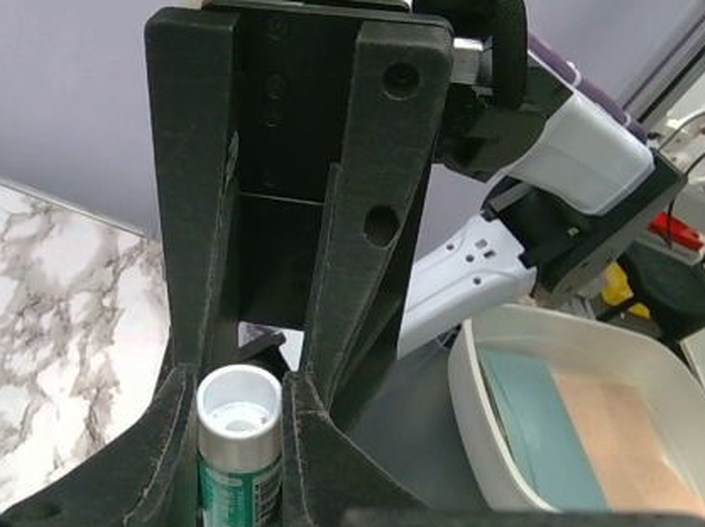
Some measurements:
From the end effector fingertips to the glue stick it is 2.0 centimeters.
